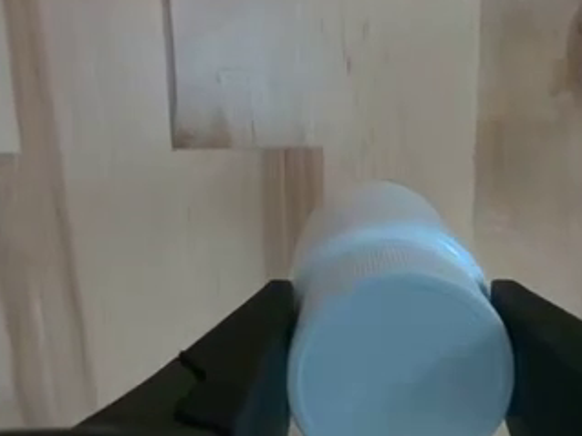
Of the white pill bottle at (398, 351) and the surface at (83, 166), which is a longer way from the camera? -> The surface at (83, 166).
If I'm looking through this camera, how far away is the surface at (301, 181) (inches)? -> 7.0 inches.
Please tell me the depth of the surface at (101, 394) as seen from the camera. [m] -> 0.197 meters.
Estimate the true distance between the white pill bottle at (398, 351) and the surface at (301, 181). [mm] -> 93 millimeters.
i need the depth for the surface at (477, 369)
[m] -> 0.090 meters.
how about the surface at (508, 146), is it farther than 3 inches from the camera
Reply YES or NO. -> YES.
